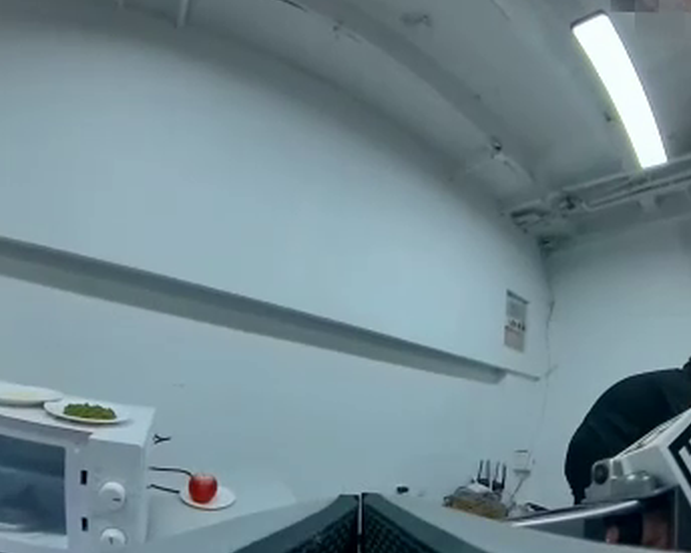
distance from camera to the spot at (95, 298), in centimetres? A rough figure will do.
128 centimetres.
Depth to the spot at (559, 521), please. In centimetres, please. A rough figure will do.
12 centimetres.
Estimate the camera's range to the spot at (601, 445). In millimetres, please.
862 millimetres.
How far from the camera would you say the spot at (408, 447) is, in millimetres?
1936 millimetres.
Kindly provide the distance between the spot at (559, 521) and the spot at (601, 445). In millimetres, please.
1278 millimetres.
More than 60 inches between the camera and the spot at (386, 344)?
Yep.
